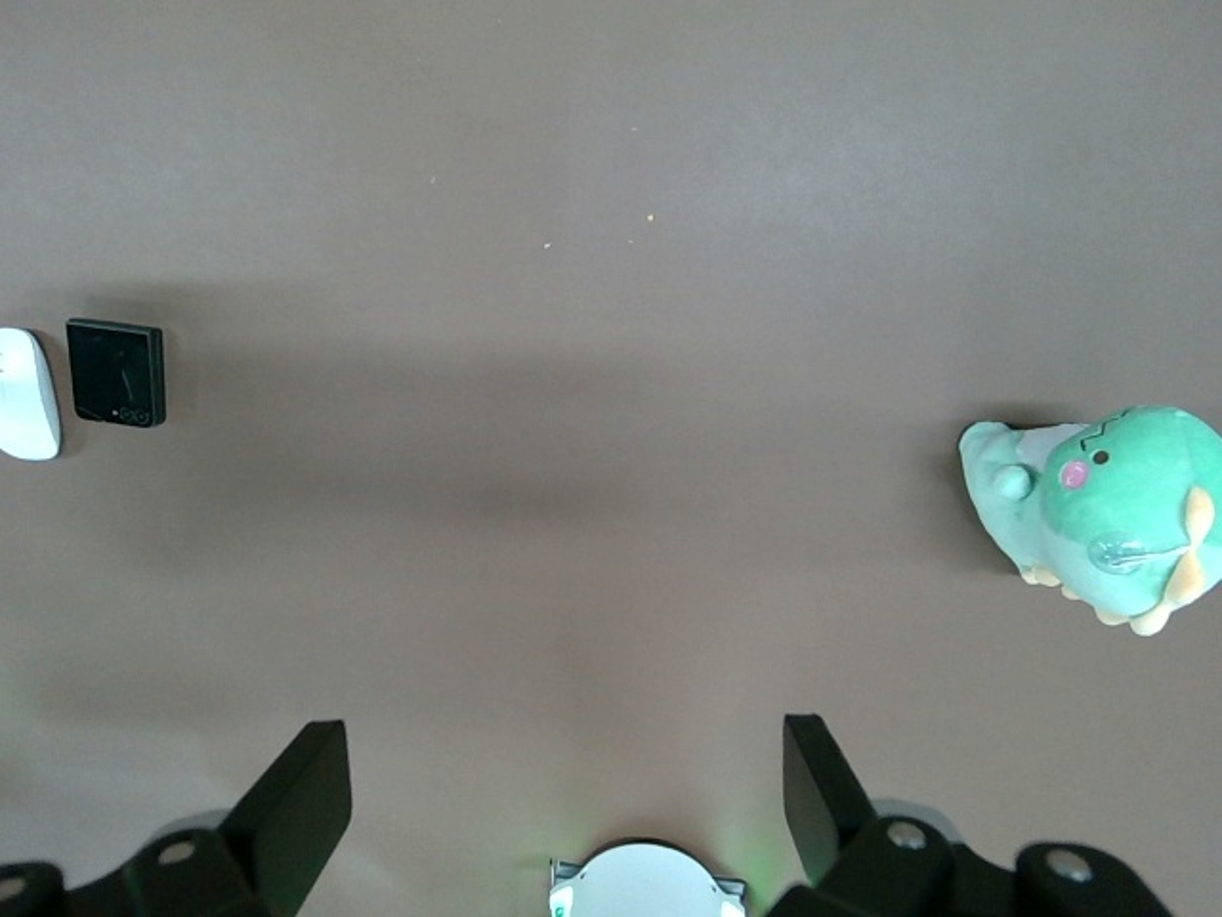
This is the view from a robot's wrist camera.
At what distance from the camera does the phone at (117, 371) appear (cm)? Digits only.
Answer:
60.0
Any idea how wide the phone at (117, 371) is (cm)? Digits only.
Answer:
7.7
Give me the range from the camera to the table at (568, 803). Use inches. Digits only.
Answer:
27.8
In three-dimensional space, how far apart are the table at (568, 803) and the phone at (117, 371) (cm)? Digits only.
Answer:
55.1
